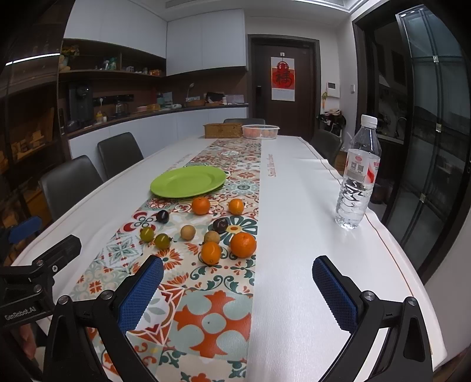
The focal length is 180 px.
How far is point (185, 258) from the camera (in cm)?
26.9
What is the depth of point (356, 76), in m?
1.315
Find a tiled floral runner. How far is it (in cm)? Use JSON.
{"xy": [192, 333], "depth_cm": 16.3}
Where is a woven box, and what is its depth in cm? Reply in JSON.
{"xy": [213, 130], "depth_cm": 118.3}
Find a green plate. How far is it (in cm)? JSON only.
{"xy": [185, 182], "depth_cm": 51.8}
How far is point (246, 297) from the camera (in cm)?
20.9
